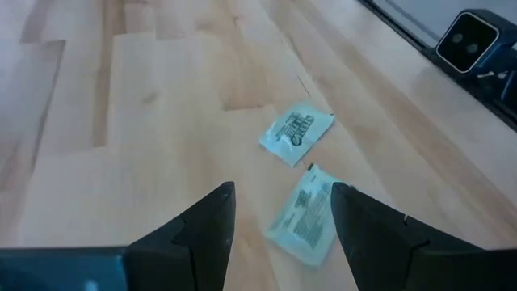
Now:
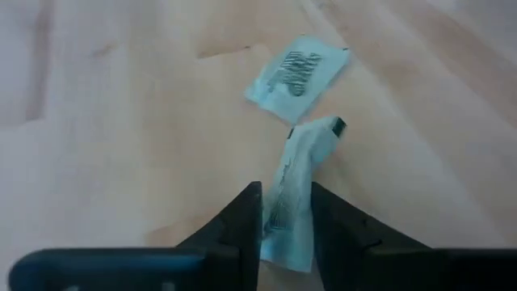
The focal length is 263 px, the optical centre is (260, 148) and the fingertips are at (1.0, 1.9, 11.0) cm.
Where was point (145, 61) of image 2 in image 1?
[183, 108]
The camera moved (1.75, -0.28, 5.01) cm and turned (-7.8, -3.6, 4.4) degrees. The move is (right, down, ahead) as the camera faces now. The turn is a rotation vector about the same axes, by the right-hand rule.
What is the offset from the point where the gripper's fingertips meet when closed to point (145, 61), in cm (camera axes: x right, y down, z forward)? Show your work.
Same point in image 1: (183, 108)
Lens distortion: small
Corrected for the turn = (183, 108) rotated by (7.8, 3.6, -4.4) degrees = (194, 77)
Parallax in x = 194 − 145 = 49 px
Pixels from centre = 194 − 260 = -66 px
Depth = (focal length × move right − pixels from centre × move ahead) ÷ parallax = (263 × 1.75 − (-66) × 5.01) ÷ 49 = (460.25 − (-330.66)) ÷ 49 = 790.91 ÷ 49 = 16.1 cm
Right of the camera = (x − centre x) × depth ÷ focal length = (145 − 260) × 16.1 ÷ 263 = -7.0 cm
Down from the camera = (y − centre y) × depth ÷ focal length = (61 − 148) × 16.1 ÷ 263 = -5.3 cm
Offset = (right, down, depth) − fingertips = (-7.0, -5.3, 16.1) − (1.0, 1.9, 11.0) = (-8.0, -7.2, 5.1) cm
Is that point where the fingertips would close? no
